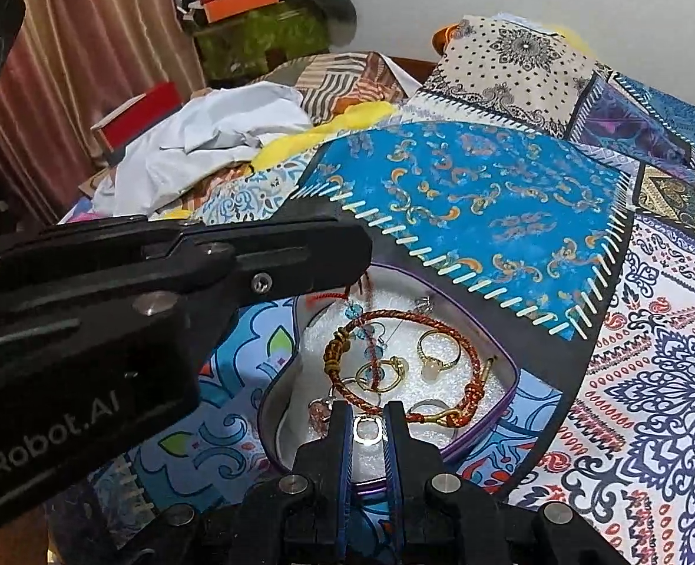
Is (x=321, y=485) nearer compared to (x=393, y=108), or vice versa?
(x=321, y=485)

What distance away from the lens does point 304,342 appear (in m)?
0.152

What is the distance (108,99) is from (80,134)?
0.202 meters

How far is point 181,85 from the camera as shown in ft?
4.586

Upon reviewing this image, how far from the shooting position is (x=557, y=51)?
0.404 m

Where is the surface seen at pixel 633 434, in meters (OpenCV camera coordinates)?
(0.108, 0.054, 0.096)

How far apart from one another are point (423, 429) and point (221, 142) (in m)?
0.639

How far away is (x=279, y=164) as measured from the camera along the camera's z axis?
0.274m

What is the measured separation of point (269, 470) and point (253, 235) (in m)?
0.106

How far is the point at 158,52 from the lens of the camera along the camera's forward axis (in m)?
1.236

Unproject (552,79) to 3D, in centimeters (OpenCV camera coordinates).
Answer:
(28.7, -30.4, 40.4)

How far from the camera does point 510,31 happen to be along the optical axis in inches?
16.75

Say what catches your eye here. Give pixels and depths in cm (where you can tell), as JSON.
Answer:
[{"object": "small silver ring", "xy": [368, 428]}, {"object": "purple-rimmed tray", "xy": [510, 374], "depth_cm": 12.5}, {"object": "red-and-gold braided bracelet", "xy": [469, 347]}]

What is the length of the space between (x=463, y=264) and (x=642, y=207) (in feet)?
0.681

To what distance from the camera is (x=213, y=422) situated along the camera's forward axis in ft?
0.513

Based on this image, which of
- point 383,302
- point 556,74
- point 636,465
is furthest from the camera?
point 556,74

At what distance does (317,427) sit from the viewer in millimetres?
128

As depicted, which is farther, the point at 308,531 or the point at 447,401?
the point at 447,401
